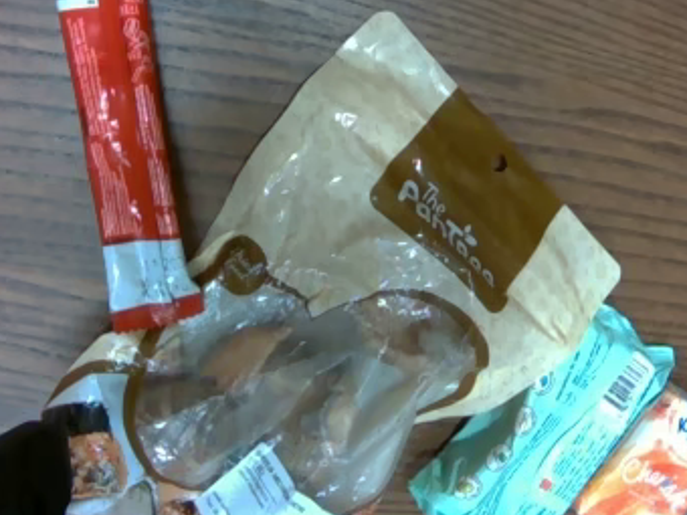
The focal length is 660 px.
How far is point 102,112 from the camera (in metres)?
0.23

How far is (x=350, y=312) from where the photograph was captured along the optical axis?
0.834 ft

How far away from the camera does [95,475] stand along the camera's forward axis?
25.8cm

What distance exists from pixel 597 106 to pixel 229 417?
19.8 centimetres

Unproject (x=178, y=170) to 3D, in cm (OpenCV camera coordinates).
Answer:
(-6.2, -3.3, 25.3)

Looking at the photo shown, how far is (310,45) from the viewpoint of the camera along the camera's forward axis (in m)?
0.25

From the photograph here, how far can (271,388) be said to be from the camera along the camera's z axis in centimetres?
26.4

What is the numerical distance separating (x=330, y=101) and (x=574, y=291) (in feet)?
0.42

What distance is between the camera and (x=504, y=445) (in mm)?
278

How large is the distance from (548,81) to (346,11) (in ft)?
0.29

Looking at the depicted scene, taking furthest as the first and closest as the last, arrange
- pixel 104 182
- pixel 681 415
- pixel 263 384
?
1. pixel 681 415
2. pixel 263 384
3. pixel 104 182

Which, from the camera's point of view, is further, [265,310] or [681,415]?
[681,415]

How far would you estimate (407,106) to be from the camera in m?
0.25

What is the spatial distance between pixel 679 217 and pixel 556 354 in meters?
0.09

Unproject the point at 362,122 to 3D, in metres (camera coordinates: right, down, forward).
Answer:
(0.008, -0.051, 0.245)

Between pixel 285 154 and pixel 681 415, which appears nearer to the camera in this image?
pixel 285 154

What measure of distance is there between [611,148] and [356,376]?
0.482 ft

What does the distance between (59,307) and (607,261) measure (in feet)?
0.75

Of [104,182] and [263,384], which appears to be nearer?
[104,182]

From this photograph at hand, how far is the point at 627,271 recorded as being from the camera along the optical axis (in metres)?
0.30

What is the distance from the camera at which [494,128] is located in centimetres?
26.5

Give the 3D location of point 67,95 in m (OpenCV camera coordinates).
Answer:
(-0.099, -0.059, 0.240)

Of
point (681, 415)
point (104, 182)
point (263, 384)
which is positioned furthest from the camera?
point (681, 415)
